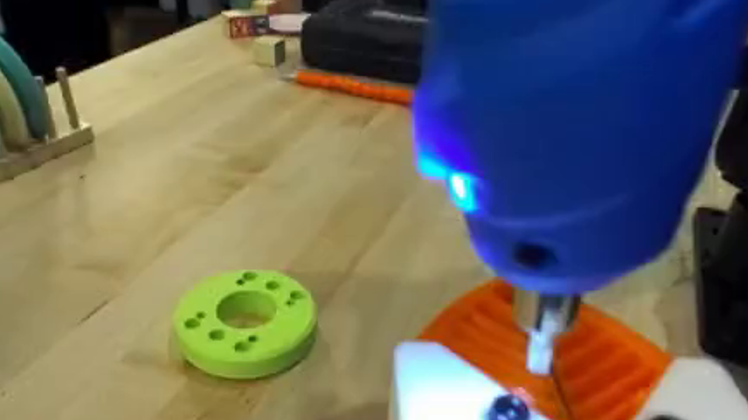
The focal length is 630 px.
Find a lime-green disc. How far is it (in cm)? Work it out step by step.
Location: (244, 317)
Edge pixels: (173, 324), (315, 324)
Size in pixels = 315 - 173 = 142 px
Actual size ≈ 8.6 cm
Depth = focal length * actual size / size in pixels = 630 * 8.6 / 142 = 38.2 cm
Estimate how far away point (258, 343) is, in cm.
37.6
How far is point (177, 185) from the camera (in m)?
0.560
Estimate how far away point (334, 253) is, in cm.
48.9
